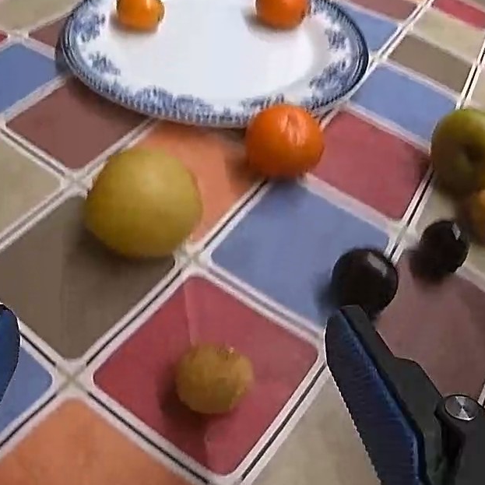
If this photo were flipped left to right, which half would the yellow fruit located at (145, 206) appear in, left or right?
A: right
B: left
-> A
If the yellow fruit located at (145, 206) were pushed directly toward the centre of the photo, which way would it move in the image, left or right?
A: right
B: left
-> A
